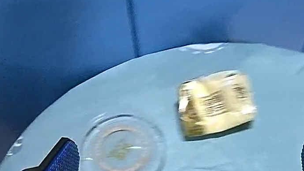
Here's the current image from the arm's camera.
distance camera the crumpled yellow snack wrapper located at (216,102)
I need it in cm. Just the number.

26.7

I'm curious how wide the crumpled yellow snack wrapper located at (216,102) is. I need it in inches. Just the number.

2.9

